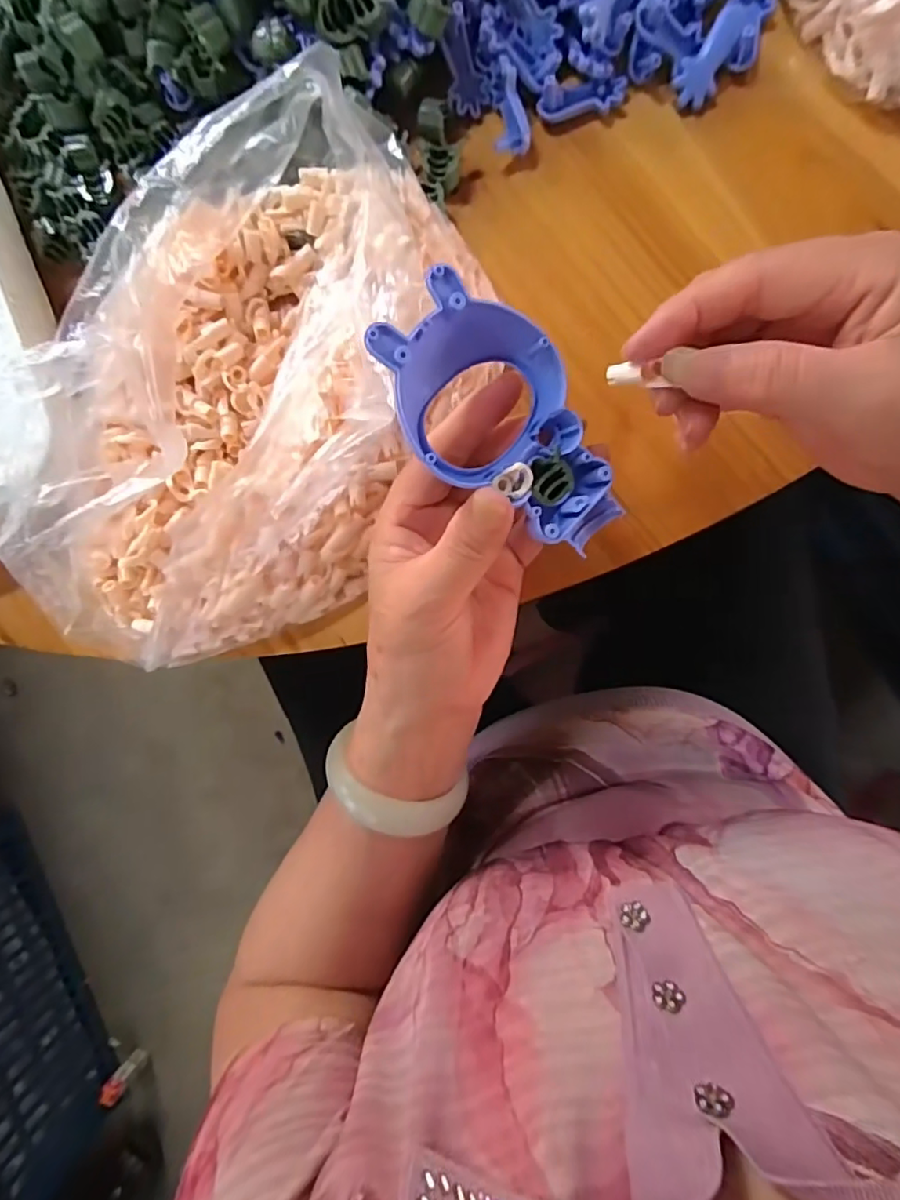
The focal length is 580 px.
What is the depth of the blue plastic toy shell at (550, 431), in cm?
20.6
